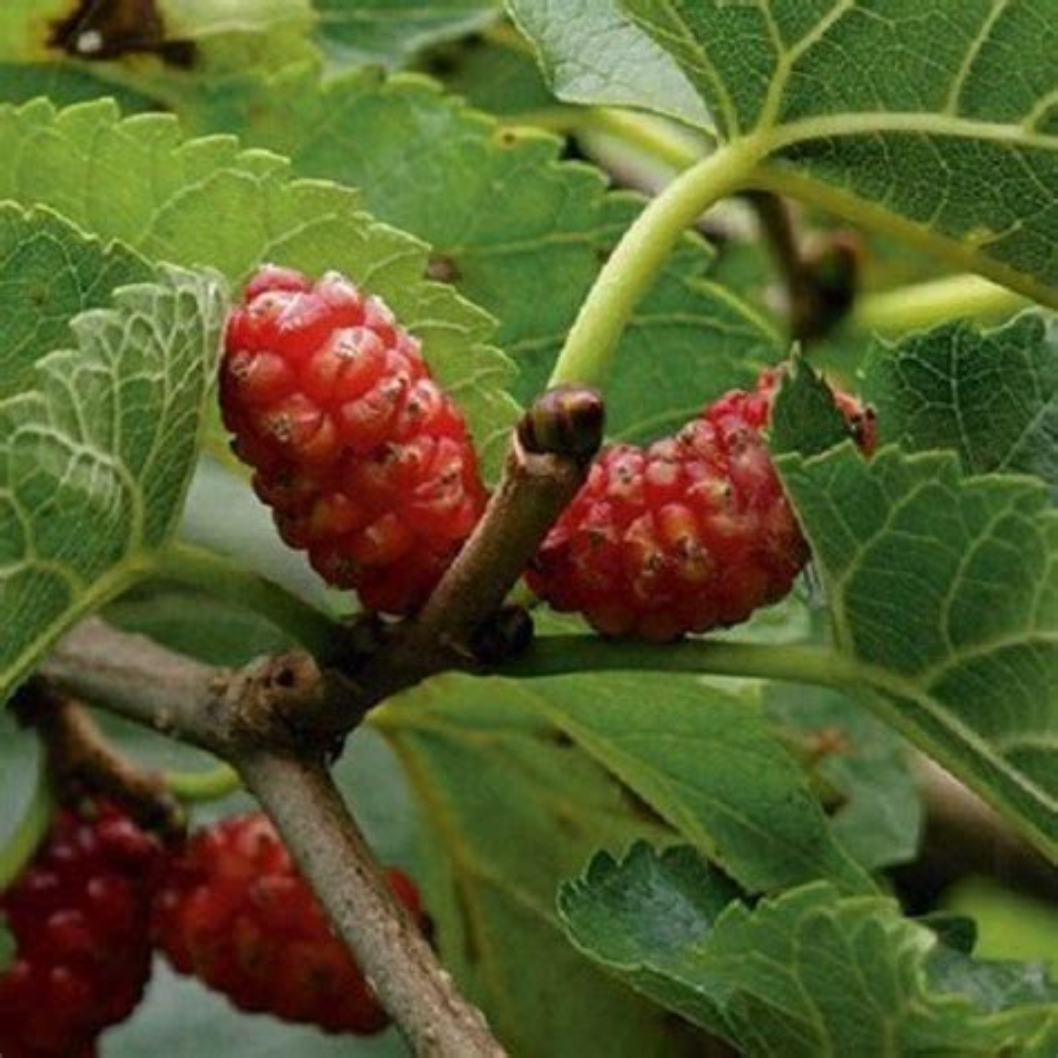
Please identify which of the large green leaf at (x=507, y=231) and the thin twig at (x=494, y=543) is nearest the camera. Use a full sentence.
Looking at the large green leaf at (x=507, y=231) and the thin twig at (x=494, y=543), the camera sits closer to the thin twig.
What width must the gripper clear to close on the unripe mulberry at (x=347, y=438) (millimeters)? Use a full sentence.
From the image, the width of the unripe mulberry at (x=347, y=438) is estimated at 12 millimeters.
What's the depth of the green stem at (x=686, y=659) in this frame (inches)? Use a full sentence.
From the lens, the green stem at (x=686, y=659) is about 12 inches away.
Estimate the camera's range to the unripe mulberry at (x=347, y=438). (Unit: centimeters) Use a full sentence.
Along the camera's viewing axis, the unripe mulberry at (x=347, y=438) is 29 centimeters out.
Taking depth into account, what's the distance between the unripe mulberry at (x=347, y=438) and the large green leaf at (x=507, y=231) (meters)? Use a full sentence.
The estimated distance from the large green leaf at (x=507, y=231) to the unripe mulberry at (x=347, y=438) is 0.06 meters.
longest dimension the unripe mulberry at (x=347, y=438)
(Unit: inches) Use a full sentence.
The object referred to as the unripe mulberry at (x=347, y=438) is roughly 1 inch long.
